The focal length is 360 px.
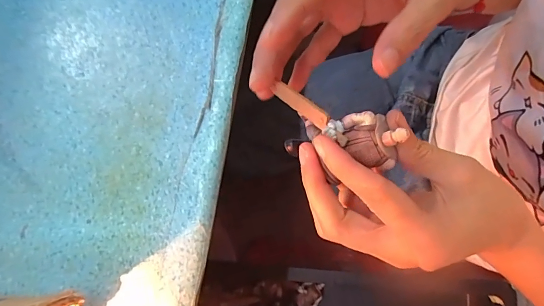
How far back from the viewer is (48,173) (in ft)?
0.895

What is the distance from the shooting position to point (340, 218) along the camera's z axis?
7.13 inches

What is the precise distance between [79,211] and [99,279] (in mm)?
50

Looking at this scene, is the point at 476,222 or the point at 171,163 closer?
the point at 476,222

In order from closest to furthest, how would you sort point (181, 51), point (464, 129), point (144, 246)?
point (144, 246)
point (181, 51)
point (464, 129)

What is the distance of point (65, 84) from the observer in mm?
287

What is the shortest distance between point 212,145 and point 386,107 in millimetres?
262

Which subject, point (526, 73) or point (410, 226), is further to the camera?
point (526, 73)

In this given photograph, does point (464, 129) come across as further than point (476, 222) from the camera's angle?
Yes

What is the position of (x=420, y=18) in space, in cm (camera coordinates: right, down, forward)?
(7.1, -6.5, 16.7)

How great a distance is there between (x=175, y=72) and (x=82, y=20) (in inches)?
3.47

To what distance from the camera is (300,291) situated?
50.1 centimetres

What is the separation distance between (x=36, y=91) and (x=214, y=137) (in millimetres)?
143

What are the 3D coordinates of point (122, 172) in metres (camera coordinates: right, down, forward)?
(-0.108, 0.014, 0.268)

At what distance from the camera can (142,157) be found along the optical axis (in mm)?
269

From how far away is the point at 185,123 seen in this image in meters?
0.272

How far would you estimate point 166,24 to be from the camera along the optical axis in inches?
11.41

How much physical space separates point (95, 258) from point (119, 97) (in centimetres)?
11.8

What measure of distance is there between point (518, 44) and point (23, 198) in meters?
0.410

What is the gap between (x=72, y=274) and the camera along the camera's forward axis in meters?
0.254

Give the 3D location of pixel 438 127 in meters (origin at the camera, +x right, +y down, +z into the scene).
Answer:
(0.190, -0.029, 0.394)

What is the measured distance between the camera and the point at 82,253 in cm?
25.6

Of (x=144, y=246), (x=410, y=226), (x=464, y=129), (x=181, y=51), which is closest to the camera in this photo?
(x=410, y=226)
